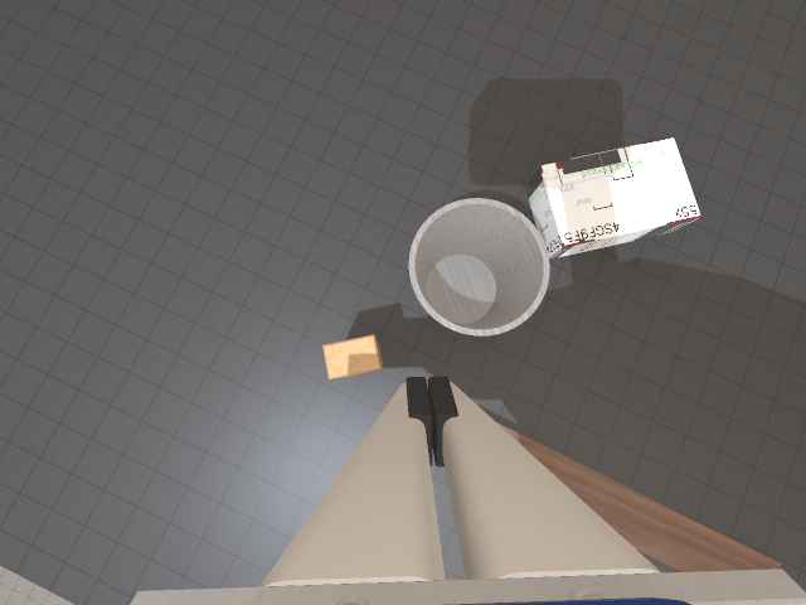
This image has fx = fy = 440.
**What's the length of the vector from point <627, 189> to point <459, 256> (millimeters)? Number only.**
95

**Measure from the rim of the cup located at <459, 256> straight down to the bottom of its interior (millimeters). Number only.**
54

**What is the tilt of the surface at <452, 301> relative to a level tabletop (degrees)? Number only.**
0

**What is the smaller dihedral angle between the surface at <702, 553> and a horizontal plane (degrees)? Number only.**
0

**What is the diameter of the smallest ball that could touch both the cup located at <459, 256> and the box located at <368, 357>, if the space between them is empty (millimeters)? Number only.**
24

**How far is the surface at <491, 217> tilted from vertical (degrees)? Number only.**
9

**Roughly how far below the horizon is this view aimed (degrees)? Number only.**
81

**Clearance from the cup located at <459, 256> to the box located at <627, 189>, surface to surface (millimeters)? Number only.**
28

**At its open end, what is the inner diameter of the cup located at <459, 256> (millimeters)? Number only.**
56

